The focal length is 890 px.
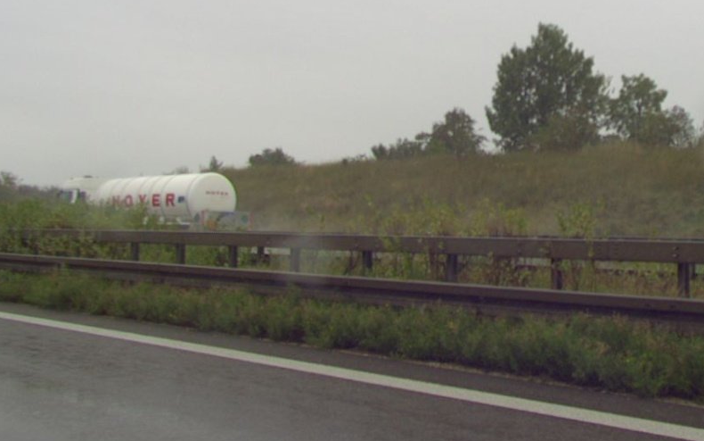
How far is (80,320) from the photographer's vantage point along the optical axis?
13325mm

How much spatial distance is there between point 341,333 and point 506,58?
58181 mm

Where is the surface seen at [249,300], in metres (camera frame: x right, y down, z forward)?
(-1.21, 0.93, 11.02)

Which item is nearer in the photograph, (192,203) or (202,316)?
(202,316)

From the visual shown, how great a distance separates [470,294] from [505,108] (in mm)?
56777

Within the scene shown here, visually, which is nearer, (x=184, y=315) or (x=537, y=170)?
(x=184, y=315)

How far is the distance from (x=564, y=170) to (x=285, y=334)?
1411 inches

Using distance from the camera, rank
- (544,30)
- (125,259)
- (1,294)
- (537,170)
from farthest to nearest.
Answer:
(544,30), (537,170), (1,294), (125,259)

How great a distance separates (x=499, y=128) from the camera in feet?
208

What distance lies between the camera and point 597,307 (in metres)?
7.59

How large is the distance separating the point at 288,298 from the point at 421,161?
46903 millimetres

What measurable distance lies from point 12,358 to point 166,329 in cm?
627

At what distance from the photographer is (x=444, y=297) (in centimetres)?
894

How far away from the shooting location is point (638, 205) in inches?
1436

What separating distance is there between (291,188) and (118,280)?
4600cm

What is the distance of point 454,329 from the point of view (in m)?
8.49

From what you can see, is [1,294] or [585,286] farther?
[1,294]

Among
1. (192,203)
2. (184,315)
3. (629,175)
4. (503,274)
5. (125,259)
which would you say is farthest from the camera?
(629,175)

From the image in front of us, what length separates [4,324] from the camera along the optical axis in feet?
41.9

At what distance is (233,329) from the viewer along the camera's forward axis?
11.1 metres

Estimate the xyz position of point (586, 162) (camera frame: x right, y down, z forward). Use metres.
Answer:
(11.98, -2.89, 44.07)

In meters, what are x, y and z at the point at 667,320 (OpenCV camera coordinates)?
(2.59, 0.80, 7.06)

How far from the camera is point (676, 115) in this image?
141 feet
